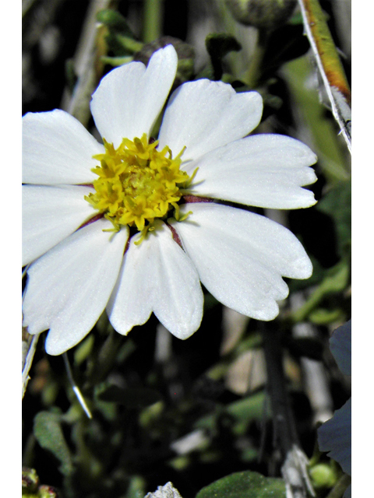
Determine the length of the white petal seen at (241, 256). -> 11 mm
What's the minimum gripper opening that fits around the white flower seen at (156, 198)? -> 26 mm
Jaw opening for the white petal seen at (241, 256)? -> 8 mm
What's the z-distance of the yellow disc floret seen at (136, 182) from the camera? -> 79 mm
